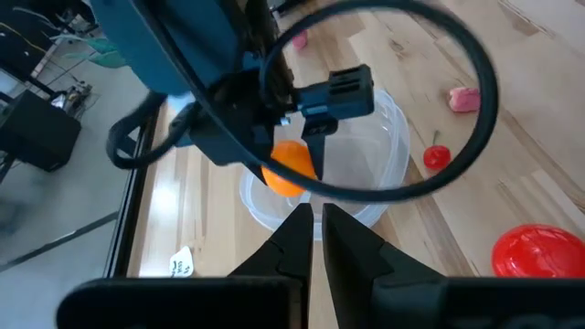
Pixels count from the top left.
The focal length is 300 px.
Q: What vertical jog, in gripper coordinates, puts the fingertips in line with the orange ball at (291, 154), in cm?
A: down 2.3 cm
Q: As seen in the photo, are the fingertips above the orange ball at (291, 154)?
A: no
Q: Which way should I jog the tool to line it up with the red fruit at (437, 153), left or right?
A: right
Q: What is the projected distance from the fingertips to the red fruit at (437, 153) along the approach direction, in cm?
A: 16.4 cm
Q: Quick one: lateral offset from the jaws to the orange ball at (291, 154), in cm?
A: left 1.4 cm
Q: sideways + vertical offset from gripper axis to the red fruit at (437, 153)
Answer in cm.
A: right 12.1 cm; down 2.6 cm
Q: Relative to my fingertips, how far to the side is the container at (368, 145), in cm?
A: right 7.1 cm
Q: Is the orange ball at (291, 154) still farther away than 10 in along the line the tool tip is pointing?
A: no
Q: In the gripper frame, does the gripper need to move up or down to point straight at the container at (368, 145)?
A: down
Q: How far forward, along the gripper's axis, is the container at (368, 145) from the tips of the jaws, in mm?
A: 221 mm
